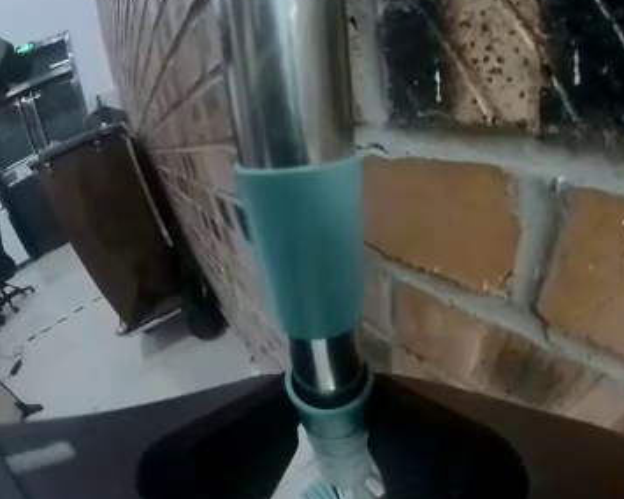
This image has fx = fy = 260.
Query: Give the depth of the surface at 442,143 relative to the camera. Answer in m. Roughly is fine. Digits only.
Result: 0.08
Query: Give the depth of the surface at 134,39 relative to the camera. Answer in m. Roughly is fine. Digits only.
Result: 0.47
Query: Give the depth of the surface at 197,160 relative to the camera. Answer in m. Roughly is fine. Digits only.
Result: 0.36
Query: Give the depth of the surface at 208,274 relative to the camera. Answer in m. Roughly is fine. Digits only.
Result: 1.06
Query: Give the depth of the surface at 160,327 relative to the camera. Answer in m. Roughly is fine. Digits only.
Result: 1.43
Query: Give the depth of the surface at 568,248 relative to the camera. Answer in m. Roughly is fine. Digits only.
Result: 0.06
